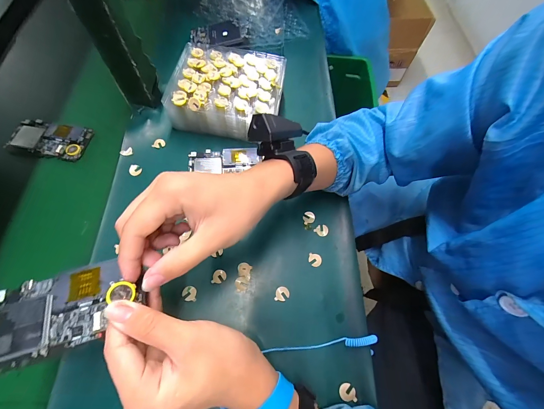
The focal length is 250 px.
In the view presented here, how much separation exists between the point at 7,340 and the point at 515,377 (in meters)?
0.43

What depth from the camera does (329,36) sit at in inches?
27.37

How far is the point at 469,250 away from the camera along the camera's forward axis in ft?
0.83

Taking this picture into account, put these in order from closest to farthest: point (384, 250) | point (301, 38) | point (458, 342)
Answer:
point (458, 342)
point (384, 250)
point (301, 38)

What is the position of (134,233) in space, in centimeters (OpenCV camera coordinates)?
(-10.7, 2.2, 19.8)

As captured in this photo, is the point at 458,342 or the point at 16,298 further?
the point at 458,342

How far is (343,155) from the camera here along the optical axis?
0.31m

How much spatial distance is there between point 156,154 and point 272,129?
9.30 inches

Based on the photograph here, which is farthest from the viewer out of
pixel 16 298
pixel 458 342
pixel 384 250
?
pixel 384 250

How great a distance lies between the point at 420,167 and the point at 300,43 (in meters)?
0.40

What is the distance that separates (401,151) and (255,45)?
0.37 meters

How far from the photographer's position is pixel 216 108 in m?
0.38

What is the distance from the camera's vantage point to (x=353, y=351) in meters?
0.30

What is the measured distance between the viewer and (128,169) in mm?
392

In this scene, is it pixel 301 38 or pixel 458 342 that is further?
pixel 301 38

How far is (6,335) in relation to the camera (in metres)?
0.20

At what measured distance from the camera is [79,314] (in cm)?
21.2

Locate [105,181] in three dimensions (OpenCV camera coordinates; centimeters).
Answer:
(-28.7, -3.9, 43.8)

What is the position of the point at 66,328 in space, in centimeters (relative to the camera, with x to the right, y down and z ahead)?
(-16.6, 10.1, 20.6)

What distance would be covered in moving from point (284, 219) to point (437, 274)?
0.23m

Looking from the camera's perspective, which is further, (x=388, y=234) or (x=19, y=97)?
(x=19, y=97)

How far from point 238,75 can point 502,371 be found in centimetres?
48.6

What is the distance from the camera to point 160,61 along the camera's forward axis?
1.943 feet
